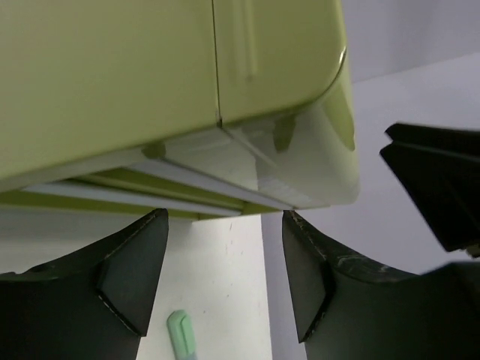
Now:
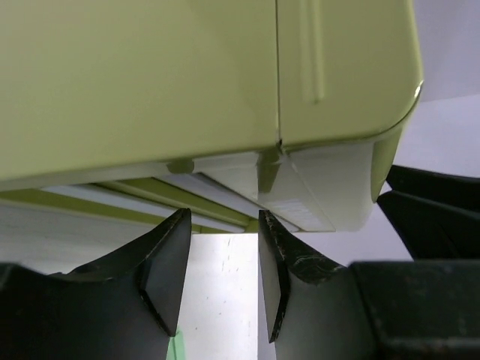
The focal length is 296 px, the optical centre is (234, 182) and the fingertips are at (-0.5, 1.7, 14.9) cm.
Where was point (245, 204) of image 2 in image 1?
[229, 187]
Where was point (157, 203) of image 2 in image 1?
[143, 193]
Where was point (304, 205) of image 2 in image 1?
[281, 181]
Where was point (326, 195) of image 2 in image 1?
[296, 169]
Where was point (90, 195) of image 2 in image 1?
[71, 191]
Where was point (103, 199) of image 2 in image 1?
[84, 193]
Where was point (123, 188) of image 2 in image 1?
[102, 181]
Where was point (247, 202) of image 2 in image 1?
[229, 185]
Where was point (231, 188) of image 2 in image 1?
[207, 172]
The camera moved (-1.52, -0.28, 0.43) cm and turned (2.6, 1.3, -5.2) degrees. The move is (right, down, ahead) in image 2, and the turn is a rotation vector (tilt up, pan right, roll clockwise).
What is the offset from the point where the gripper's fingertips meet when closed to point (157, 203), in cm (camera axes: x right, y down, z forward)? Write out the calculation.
Same point in image 1: (143, 193)
Lens distortion: small
Corrected for the turn = (143, 193) rotated by (-2.6, -1.3, 5.2) degrees = (134, 198)
Disparity in x = 134 - 157 = -23 px
Pixels from centre = 134 - 234 = -100 px
Depth = (focal length × move right - pixels from centre × move ahead) / disparity = (296 × (-1.52) - (-100) × 0.43) / (-23) = (-449.92 - (-43)) / (-23) = -406.92 / (-23) = 17.7 cm
Right of the camera = (x - centre x) × depth / focal length = (157 - 234) × 17.7 / 296 = -4.6 cm
Down from the camera = (y - centre y) × depth / focal length = (203 - 182) × 17.7 / 296 = 1.3 cm
From the fingertips = (right, down, depth) - fingertips = (-4.6, 1.3, 17.7) - (-0.5, 1.7, 14.9) = (-4.1, -0.4, 2.8) cm
Between the fingers? no
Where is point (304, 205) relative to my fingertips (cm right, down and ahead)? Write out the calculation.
Same point in image 1: (281, 181)
Lens distortion: small
Corrected for the turn = (281, 181) rotated by (-2.6, -1.3, 5.2) degrees = (273, 198)
Disparity in x = 273 - 304 = -31 px
Pixels from centre = 273 - 234 = 39 px
Depth = (focal length × move right - pixels from centre × move ahead) / disparity = (296 × (-1.52) - 39 × 0.43) / (-31) = (-449.92 - 16.77) / (-31) = -466.69 / (-31) = 15.1 cm
Right of the camera = (x - centre x) × depth / focal length = (304 - 234) × 15.1 / 296 = 3.6 cm
Down from the camera = (y - centre y) × depth / focal length = (205 - 182) × 15.1 / 296 = 1.2 cm
From the fingertips = (right, down, depth) - fingertips = (3.6, 1.2, 15.1) - (-0.5, 1.7, 14.9) = (4.1, -0.5, 0.2) cm
Between the fingers? maybe
